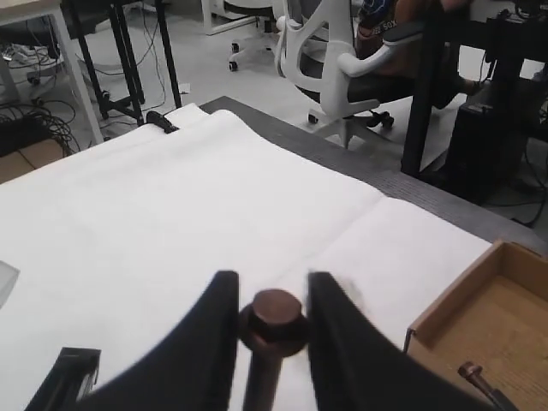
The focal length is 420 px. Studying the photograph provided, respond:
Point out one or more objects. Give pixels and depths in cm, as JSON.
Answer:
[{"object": "bolt", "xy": [475, 378], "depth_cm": 32.8}, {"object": "box", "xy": [429, 330], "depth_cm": 36.2}]

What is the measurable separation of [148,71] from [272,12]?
2.939 feet

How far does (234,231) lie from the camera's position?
49.5 centimetres

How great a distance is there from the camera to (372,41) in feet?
4.768

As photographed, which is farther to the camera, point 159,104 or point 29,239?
point 159,104

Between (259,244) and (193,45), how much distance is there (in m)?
3.120

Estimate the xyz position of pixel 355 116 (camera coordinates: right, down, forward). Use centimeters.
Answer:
(36.6, -31.5, 190.7)

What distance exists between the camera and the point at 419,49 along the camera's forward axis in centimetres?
138.7

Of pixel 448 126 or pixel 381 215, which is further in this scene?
pixel 448 126

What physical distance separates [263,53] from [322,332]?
3179mm

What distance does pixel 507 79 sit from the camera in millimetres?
1700

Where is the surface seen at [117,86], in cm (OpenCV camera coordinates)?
(-97.5, -61.9, 263.4)

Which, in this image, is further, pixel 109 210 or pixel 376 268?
pixel 109 210

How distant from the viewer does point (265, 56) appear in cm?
304.4

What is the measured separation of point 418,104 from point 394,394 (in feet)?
4.655

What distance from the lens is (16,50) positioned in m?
2.939

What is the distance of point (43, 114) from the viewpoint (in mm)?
2166

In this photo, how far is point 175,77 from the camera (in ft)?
7.380
